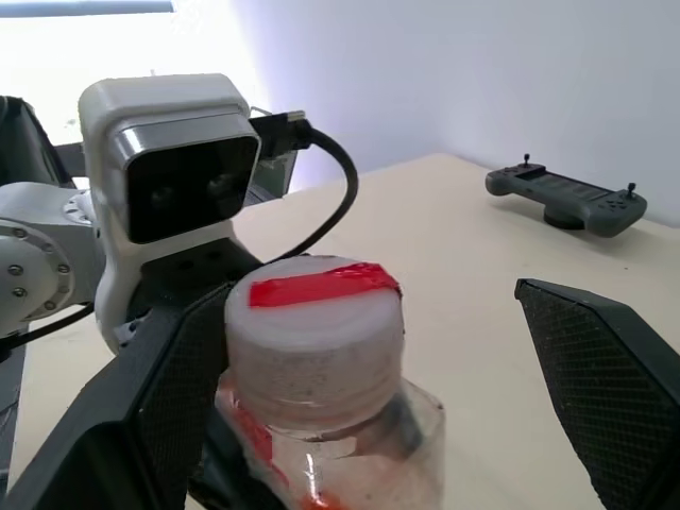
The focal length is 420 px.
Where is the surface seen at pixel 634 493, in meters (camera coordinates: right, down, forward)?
(0.046, 0.036, 0.063)

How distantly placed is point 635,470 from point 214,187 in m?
0.128

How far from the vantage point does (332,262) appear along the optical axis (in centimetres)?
10.3

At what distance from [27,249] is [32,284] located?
0.018 m

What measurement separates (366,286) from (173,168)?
0.228 ft

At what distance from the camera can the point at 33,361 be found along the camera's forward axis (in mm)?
403

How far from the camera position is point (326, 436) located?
8.9 centimetres

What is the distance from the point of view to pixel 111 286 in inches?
5.85

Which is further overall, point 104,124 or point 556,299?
point 104,124

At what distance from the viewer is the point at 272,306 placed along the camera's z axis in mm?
90

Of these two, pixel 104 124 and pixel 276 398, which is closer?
pixel 276 398

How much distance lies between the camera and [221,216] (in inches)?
6.10

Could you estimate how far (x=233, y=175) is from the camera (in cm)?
14.0

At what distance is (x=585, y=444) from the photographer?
75 millimetres

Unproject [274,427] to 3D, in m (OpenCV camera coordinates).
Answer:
(-0.013, 0.038, 0.092)

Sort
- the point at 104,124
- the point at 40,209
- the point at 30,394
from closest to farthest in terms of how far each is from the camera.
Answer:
the point at 104,124 < the point at 40,209 < the point at 30,394

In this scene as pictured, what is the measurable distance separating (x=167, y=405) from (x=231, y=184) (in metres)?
0.092

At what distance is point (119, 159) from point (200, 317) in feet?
0.203

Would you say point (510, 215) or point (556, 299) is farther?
point (510, 215)

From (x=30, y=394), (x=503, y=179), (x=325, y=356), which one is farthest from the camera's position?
(x=503, y=179)

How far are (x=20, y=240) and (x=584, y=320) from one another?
22.9cm

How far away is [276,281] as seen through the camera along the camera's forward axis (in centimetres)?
9.8

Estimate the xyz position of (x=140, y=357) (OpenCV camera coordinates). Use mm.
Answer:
(-31, 16, 66)
